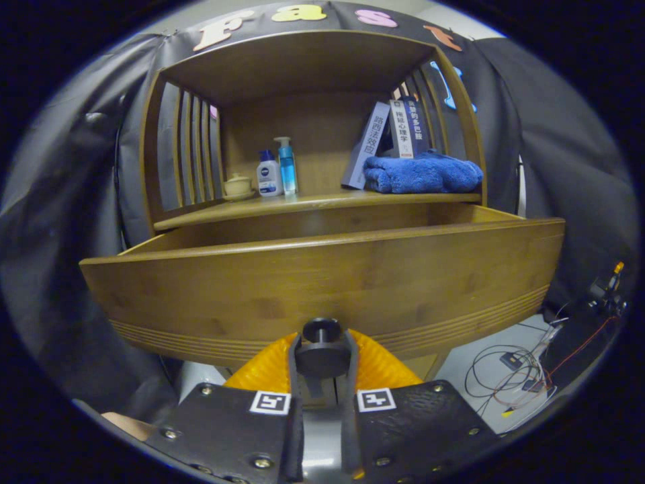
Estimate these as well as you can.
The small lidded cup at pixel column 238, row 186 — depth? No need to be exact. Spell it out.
Twenty inches.
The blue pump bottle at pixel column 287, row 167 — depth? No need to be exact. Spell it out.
Twenty-one inches.
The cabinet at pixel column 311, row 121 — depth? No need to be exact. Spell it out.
Twenty-two inches.
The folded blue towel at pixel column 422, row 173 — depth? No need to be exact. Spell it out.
Eleven inches.
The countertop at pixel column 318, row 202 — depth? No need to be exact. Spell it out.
Eleven inches.
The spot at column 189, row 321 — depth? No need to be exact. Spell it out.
Six inches.
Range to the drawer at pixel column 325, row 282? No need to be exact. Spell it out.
Six inches.
